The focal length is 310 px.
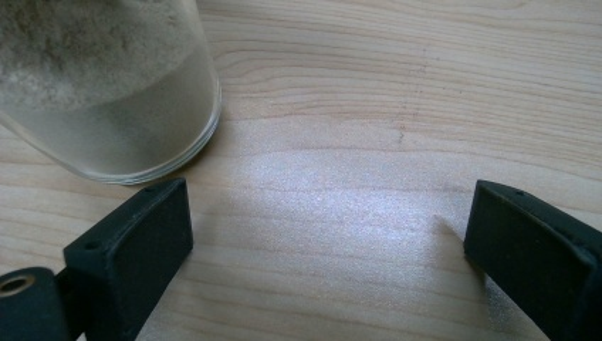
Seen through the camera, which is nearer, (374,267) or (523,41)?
(374,267)

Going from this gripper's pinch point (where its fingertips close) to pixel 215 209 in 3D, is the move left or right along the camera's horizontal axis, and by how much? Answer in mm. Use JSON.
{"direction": "left", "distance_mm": 24}

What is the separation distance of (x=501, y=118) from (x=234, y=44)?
0.210 ft

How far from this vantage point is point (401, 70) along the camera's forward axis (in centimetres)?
7.3

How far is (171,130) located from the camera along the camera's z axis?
50 millimetres

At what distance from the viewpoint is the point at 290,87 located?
0.07 m

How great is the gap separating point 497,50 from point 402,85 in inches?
1.12

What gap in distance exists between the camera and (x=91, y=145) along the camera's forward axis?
0.147 feet

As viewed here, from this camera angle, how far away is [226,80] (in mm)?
71

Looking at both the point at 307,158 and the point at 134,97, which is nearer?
the point at 134,97

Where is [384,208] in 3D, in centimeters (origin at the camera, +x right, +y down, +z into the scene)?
(1.5, 0.7, 5.6)

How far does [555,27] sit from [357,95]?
0.195 ft

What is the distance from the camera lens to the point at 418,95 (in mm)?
69

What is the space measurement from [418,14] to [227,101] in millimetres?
57

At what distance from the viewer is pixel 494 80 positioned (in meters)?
0.07

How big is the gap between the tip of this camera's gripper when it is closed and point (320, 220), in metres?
0.06

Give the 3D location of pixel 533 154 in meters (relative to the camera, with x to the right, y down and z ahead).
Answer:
(0.047, -0.003, 0.062)

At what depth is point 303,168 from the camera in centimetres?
6.0

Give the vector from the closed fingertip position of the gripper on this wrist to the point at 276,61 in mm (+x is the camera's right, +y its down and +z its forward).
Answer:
(-15, -33, -38)

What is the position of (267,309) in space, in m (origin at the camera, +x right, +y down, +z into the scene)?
(-0.005, 0.022, 0.048)

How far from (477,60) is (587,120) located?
0.085 feet

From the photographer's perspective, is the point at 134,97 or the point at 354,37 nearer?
the point at 134,97

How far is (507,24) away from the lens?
0.08m
